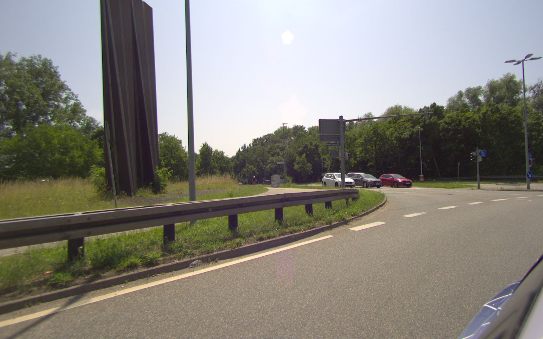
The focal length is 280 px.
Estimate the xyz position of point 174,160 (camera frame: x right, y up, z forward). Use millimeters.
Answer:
(-23155, 1498, 70006)

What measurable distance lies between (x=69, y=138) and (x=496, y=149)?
218ft

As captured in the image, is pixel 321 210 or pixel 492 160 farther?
pixel 492 160

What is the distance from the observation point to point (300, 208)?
8559 mm

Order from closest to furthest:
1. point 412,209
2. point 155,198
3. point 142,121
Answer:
point 412,209
point 155,198
point 142,121

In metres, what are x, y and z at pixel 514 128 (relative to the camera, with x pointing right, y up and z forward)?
(36.39, 5.34, 41.38)

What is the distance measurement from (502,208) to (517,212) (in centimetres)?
93

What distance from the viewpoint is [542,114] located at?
141ft

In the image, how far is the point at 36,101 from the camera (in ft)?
174

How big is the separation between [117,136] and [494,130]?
166ft

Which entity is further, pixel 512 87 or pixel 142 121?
pixel 512 87

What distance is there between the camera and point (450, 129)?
45.9 m

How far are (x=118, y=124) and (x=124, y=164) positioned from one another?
6.97 ft

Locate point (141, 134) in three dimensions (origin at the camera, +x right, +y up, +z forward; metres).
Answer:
(-7.83, 1.89, 17.42)

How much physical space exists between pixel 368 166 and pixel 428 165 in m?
13.7

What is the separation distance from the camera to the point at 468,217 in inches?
333

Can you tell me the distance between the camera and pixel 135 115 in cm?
1742

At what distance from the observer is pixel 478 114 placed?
43594 mm

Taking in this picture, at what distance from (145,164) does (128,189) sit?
238 centimetres

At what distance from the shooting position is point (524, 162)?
1646 inches

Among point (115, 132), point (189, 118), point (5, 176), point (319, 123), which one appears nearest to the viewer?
point (189, 118)

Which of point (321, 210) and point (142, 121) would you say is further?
point (142, 121)

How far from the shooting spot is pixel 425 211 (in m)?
9.32
